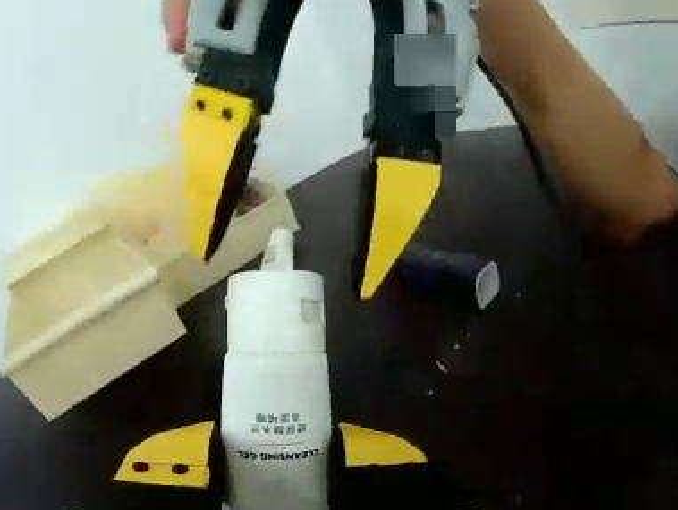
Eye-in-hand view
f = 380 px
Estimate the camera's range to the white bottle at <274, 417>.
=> About 0.092 meters from the camera.
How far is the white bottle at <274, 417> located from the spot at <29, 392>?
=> My estimate is 0.200 meters.
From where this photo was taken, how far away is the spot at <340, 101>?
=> 0.782 meters, roughly.
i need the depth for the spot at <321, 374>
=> Maybe 0.102 meters.
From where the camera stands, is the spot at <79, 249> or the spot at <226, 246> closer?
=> The nearer one is the spot at <79, 249>.
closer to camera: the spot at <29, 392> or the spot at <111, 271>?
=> The spot at <29, 392>, I think.
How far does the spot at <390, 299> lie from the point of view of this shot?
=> I'd say 0.284 meters.
